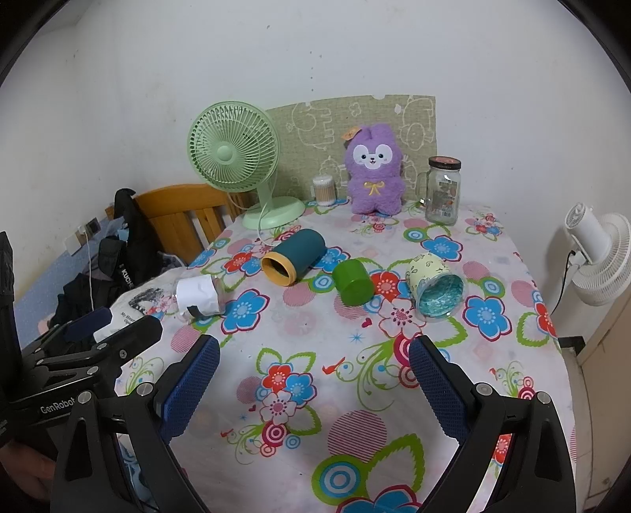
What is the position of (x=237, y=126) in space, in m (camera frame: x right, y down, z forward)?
(-0.154, -0.291, 0.413)

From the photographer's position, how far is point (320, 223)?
0.566m

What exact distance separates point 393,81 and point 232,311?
24.04 inches

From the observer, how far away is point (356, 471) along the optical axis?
168 millimetres

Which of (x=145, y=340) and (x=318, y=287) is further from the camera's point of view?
(x=318, y=287)

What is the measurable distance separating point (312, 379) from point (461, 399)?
22.2cm

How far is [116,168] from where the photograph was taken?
2.672ft

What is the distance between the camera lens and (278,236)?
1.808 ft

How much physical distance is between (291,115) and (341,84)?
0.160m

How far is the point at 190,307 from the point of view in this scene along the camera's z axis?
13.16 inches

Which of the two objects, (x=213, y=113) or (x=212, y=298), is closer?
(x=212, y=298)

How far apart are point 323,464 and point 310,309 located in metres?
0.216

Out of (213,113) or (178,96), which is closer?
(213,113)

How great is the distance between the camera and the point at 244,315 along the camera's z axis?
0.365 metres

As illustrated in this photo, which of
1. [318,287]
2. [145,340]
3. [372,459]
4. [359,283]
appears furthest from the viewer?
[318,287]

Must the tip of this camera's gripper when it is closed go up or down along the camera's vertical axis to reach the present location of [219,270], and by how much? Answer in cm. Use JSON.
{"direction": "up", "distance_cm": 3.6}

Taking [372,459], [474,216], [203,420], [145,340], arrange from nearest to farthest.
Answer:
[145,340] < [372,459] < [203,420] < [474,216]

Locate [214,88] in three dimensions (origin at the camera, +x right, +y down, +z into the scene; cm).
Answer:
(-29.5, -54.0, 53.2)

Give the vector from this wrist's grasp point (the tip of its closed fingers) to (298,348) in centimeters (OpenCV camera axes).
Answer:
(-2.0, 6.4, 17.2)

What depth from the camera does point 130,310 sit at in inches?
20.43

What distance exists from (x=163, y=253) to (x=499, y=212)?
4.333 feet

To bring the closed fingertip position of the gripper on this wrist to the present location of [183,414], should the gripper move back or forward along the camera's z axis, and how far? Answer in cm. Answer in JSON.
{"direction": "back", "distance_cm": 5.9}

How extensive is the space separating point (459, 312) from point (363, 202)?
0.342 metres

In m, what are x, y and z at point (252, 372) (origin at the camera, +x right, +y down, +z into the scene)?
(-0.077, 0.129, 0.281)

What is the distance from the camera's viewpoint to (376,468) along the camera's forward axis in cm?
16.7

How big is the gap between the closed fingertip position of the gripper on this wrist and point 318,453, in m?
0.157

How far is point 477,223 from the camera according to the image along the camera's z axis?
1.524 feet
